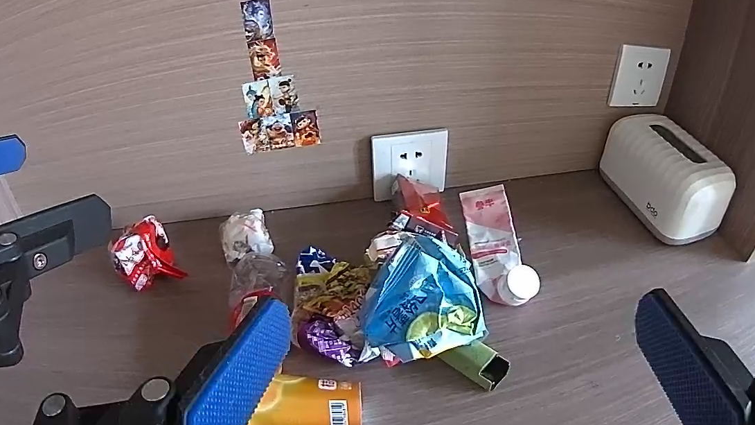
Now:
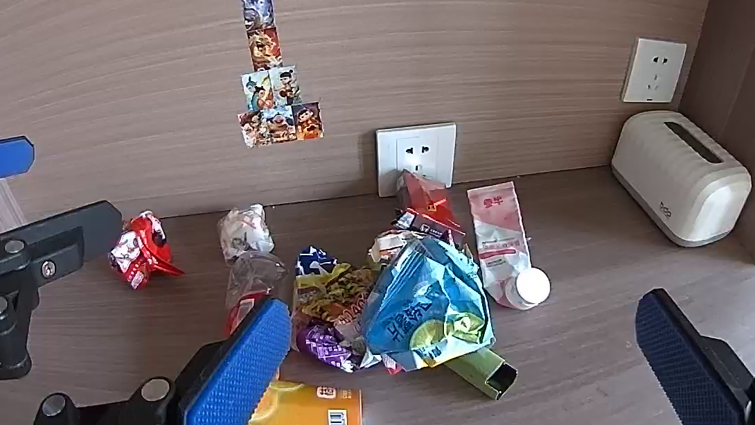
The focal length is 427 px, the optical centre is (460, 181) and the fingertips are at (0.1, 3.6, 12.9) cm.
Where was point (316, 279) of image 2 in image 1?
[316, 277]
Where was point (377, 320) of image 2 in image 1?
[375, 314]
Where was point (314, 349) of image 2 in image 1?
[315, 343]
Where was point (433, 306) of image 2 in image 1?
[428, 299]
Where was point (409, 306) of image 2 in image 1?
[405, 299]
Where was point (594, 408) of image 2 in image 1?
[586, 399]
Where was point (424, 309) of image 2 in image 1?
[419, 302]
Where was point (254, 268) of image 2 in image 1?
[257, 268]
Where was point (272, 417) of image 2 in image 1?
[275, 409]
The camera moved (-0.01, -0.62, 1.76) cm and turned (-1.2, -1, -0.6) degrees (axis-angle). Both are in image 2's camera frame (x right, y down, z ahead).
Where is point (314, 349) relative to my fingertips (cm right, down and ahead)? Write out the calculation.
Same point in image 1: (315, 343)
Lens distortion: too large to triangulate
Depth ≈ 26.5 cm
Right of the camera ≈ -10.0 cm
Down from the camera ≈ 11.5 cm
From the fingertips = (right, down, depth) − fingertips = (-10.0, 11.5, 26.5) − (0.1, 3.6, 12.9) = (-10.1, 7.9, 13.6) cm
Is that point where the fingertips would close? no
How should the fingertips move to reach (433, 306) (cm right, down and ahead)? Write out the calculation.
Same point in image 1: (428, 299)
Lens distortion: small
Corrected for the turn = (428, 299) rotated by (1.2, 1, 0.6) degrees = (434, 289)
Parallax in y = 289 − 306 = -17 px
Pixels from centre = 289 − 181 = 108 px
Depth = (focal length × move down − pixels from centre × move ahead) / parallax = (427 × (-0.62) − 108 × 1.76) / (-17) = (-264.74 − 190.08) / (-17) = -454.82 / (-17) = 26.8 cm
Right of the camera ≈ -1.7 cm
Down from the camera ≈ 8.0 cm
From the fingertips = (right, down, depth) − fingertips = (-1.7, 8.0, 26.8) − (0.1, 3.6, 12.9) = (-1.8, 4.4, 13.9) cm
Is that point where the fingertips would close? no
